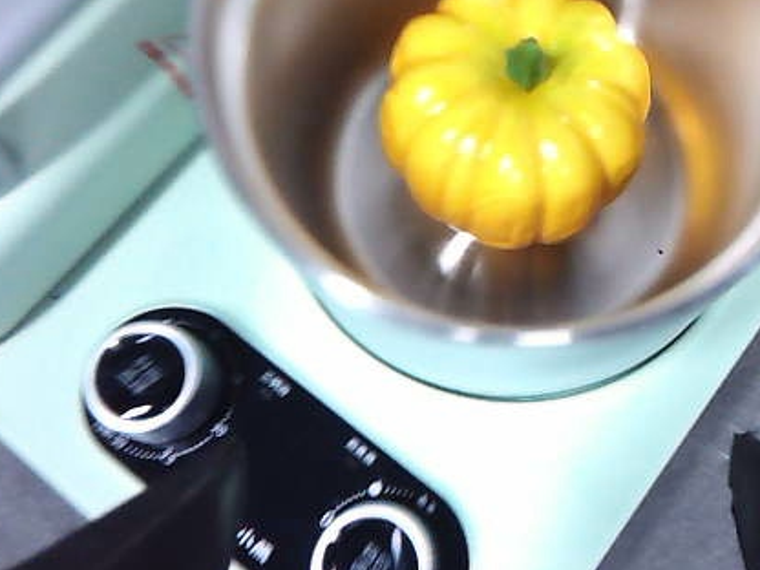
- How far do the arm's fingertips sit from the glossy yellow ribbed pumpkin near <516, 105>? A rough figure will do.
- 13 centimetres
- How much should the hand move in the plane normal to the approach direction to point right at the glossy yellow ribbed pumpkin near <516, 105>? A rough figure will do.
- right: 1 centimetre, up: 3 centimetres
